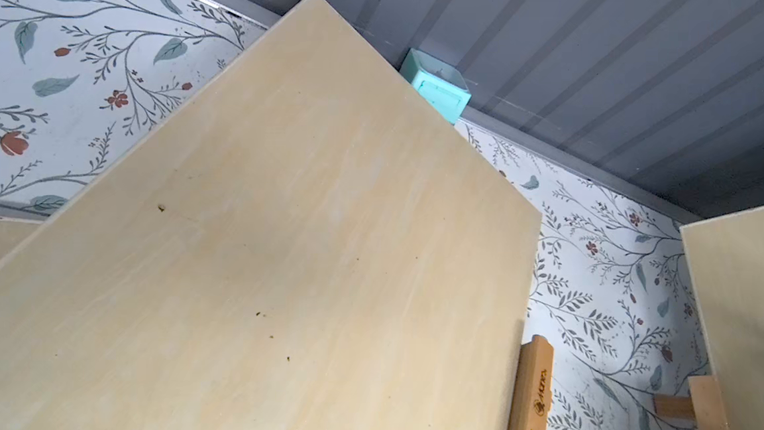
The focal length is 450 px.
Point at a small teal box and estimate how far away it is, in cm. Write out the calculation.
Position in the image: (436, 79)
Edge pixels: (408, 52), (464, 107)
Size in the image = √((464 − 408)² + (107 − 52)²) = 78 px
Physical size ≈ 7.3 cm
Depth = focal length × physical size ÷ size in the image = 450 × 7.3 ÷ 78 = 42.1 cm
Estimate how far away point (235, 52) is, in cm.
37.6
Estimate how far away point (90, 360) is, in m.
0.19
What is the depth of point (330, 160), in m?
0.31
